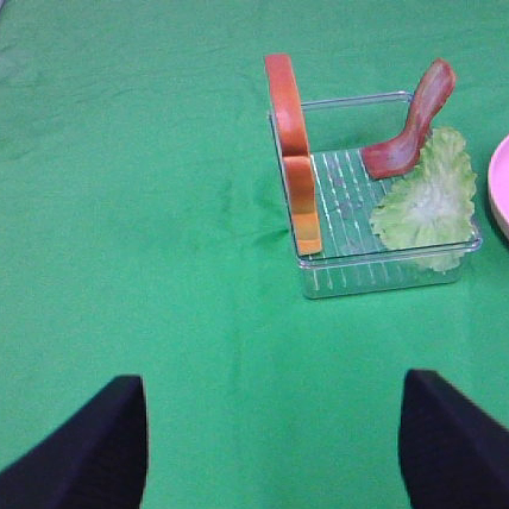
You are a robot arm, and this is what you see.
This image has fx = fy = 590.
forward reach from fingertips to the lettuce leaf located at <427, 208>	36 centimeters
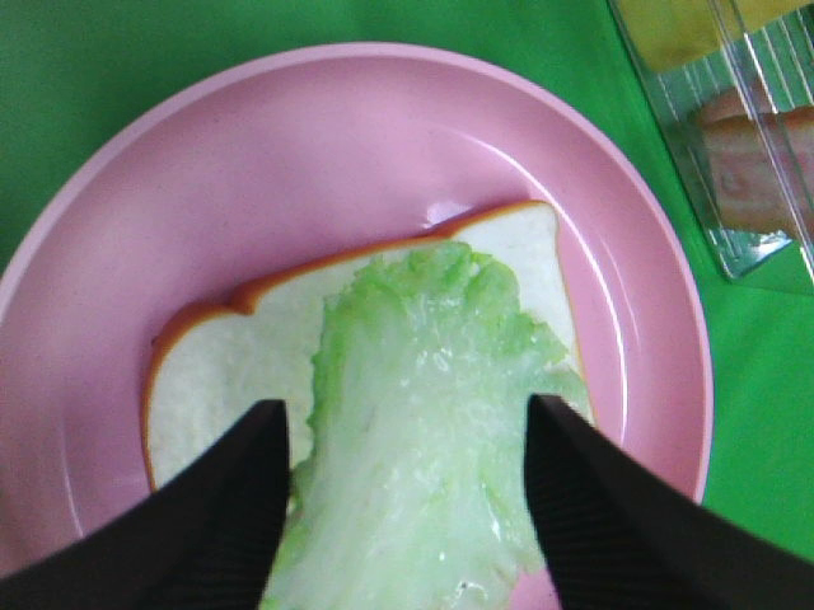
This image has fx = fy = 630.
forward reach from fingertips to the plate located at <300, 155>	8 centimeters
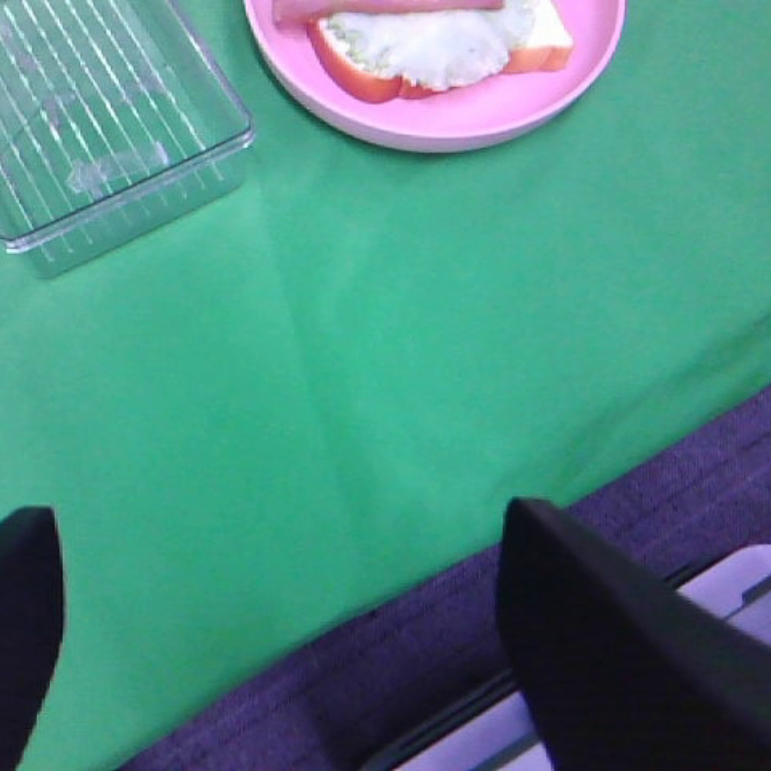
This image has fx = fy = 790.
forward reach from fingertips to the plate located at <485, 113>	35 centimeters
